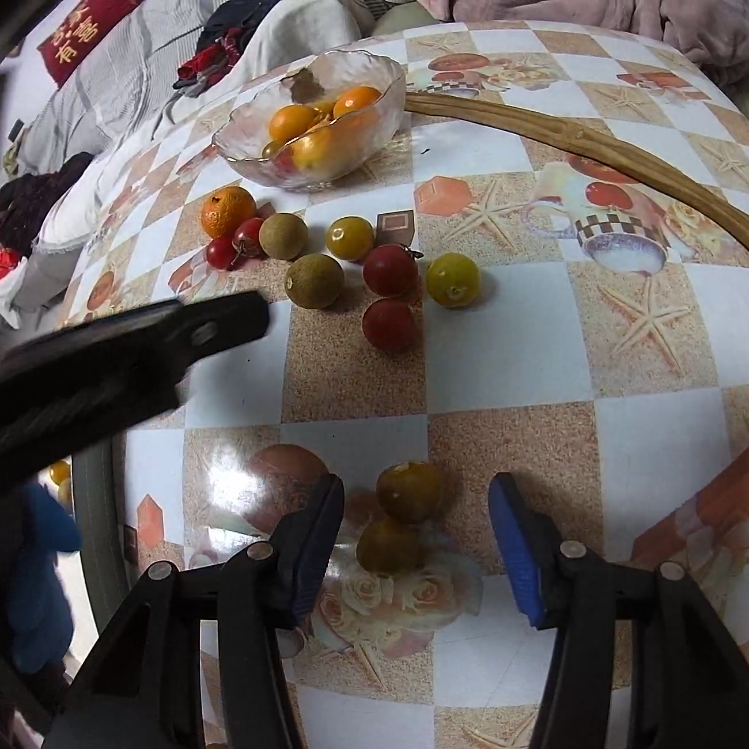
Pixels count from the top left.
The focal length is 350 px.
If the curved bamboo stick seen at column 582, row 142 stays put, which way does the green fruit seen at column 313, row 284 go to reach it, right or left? Right
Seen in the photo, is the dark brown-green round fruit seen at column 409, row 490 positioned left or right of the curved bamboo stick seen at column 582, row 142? Left
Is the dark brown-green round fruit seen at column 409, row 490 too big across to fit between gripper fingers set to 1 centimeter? Yes
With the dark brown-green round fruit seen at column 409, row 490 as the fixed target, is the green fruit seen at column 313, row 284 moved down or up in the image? Down
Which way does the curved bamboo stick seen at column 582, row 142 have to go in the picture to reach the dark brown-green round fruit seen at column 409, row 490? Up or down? Down
